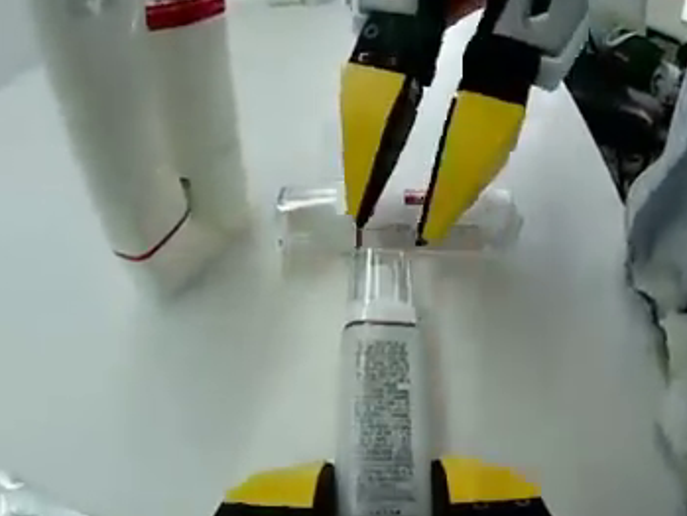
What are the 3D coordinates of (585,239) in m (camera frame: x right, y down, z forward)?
(0.146, -0.012, 0.221)

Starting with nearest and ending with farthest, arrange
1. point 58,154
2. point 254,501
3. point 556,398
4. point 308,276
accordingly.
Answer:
point 254,501
point 556,398
point 308,276
point 58,154

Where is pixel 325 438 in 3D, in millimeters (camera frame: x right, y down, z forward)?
(-7, 64, 139)

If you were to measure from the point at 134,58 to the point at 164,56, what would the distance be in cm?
2.0

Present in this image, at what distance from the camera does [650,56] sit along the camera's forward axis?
1235mm

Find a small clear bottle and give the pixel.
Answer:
(313, 211)

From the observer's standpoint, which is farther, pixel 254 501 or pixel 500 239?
pixel 500 239

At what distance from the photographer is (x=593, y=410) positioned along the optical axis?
13.9cm

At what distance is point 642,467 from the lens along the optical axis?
11.6 centimetres

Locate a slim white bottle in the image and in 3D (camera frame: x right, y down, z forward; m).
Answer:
(382,424), at (0.011, 0.049, 0.115)

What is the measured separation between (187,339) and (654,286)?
232 mm

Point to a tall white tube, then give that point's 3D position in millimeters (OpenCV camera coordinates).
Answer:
[107, 69], at (-84, -66, 119)

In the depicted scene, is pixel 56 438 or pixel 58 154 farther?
pixel 58 154

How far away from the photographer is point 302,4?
3.165 feet

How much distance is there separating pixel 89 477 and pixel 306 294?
127 millimetres

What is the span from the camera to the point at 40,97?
526 millimetres

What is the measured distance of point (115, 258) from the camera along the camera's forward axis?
21.5 cm

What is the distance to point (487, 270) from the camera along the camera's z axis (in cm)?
20.2

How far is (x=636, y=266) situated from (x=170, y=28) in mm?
257

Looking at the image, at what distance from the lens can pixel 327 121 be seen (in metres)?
0.341

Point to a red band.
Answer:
(187,12)
